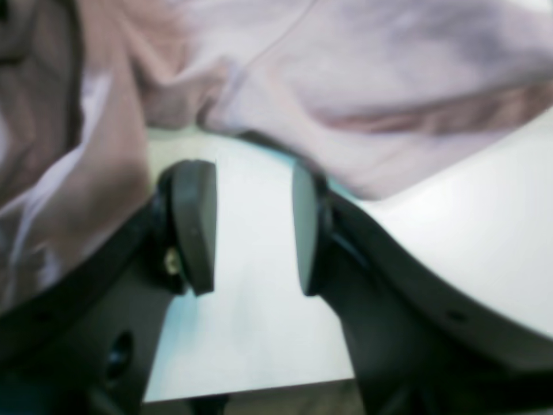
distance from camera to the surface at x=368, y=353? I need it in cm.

7.7 centimeters

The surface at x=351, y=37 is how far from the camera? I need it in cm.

17.0 centimeters

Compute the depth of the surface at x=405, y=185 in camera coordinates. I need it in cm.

17.4 centimeters

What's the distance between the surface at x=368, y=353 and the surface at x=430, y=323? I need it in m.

0.027 meters

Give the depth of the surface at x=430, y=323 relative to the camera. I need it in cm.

5.5 centimeters

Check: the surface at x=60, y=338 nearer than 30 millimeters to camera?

no

